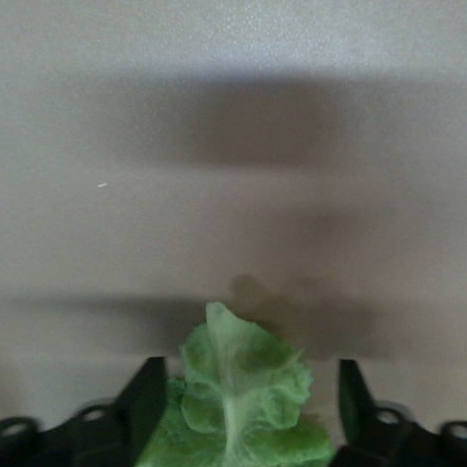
Give the pixel coordinates of the crinkled green lettuce leaf.
(242, 408)

